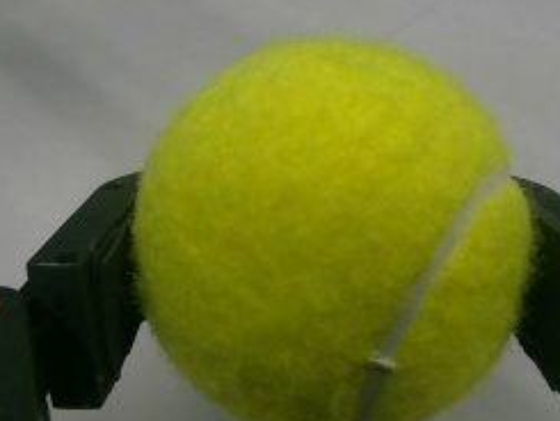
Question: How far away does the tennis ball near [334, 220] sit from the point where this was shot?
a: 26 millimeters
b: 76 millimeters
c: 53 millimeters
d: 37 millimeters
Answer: c

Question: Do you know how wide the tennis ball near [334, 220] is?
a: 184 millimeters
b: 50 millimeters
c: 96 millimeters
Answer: b

